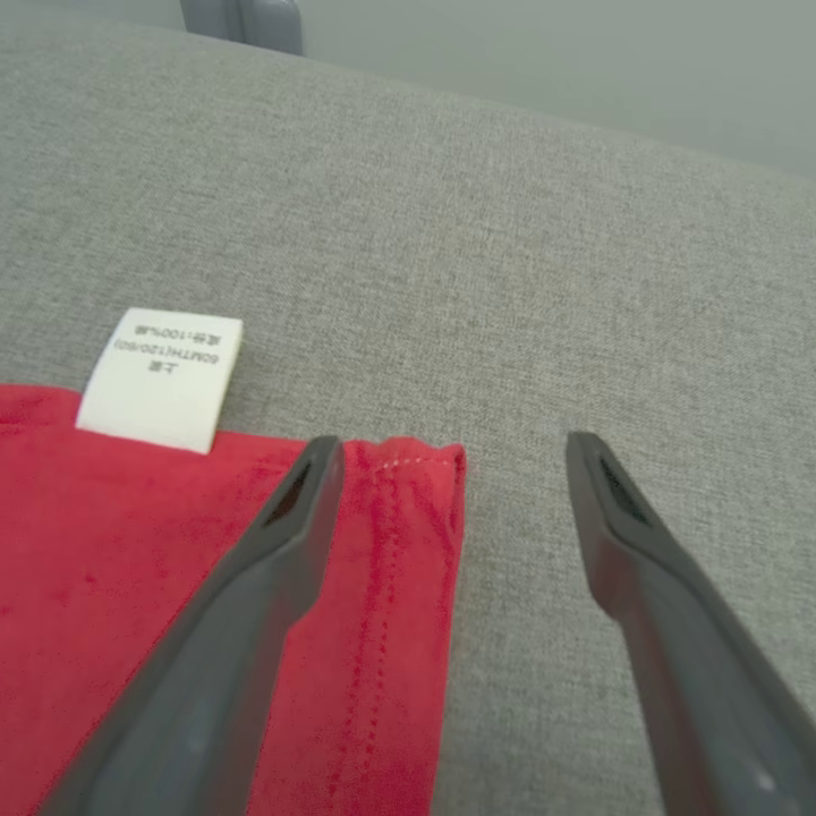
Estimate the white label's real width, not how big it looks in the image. 29 mm
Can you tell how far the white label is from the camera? 122 mm
